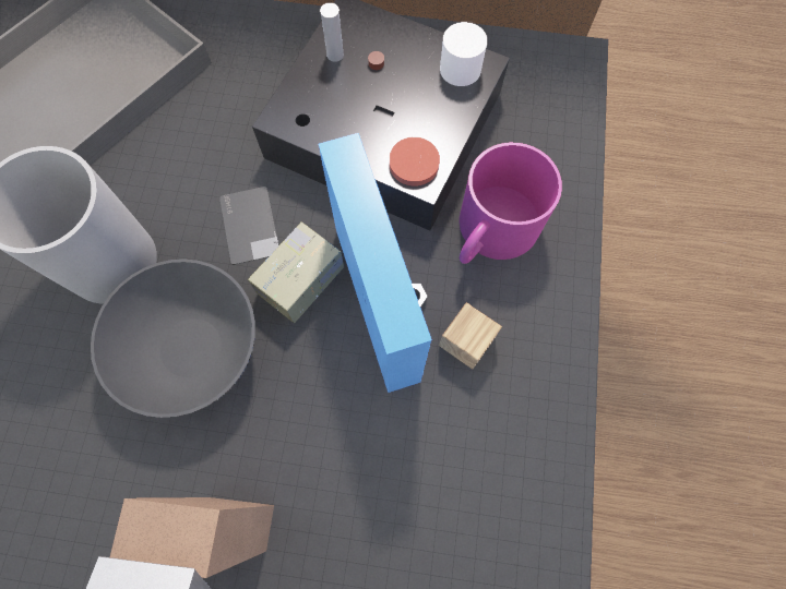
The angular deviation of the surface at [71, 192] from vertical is 1 deg.
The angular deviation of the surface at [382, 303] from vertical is 90 deg.
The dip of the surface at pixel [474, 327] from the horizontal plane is 0 deg.
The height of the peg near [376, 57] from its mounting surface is 9 mm.
